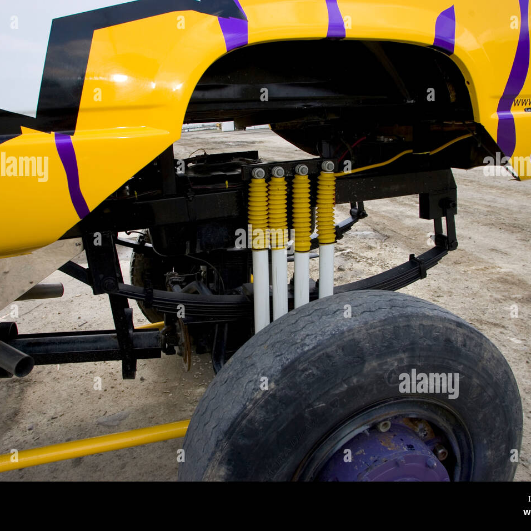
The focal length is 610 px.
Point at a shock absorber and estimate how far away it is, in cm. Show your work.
Pixel: (259, 247)
Endpoints: (256, 168), (262, 328)
Size in pixels = √((262 − 256)² + (328 − 168)²) = 160 px
True size ≈ 54.6 cm
Distance = focal length × true size / size in pixels = 610 × 54.6 / 160 = 208.2 cm
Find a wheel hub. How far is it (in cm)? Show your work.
Pixel: (384, 456)
Endpoints: (327, 461), (435, 455)
Size in pixels = √((435 − 327)² + (461 − 455)²) = 108 px
True size ≈ 31.9 cm
Distance = focal length × true size / size in pixels = 610 × 31.9 / 108 = 180.2 cm
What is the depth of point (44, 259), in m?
1.807
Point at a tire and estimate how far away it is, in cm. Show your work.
Pixel: (354, 391)
Endpoints: (195, 409), (510, 374)
Size in pixels = √((510 − 195)² + (409 − 374)²) = 317 px
True size ≈ 91.5 cm
Distance = focal length × true size / size in pixels = 610 × 91.5 / 317 = 176.1 cm
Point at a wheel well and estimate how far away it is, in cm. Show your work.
Pixel: (345, 98)
Endpoints: (200, 81), (473, 113)
Size in pixels = √((473 − 200)² + (113 − 81)²) = 275 px
True size ≈ 98.1 cm
Distance = focal length × true size / size in pixels = 610 × 98.1 / 275 = 217.6 cm
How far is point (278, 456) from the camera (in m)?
1.712
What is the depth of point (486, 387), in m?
1.871
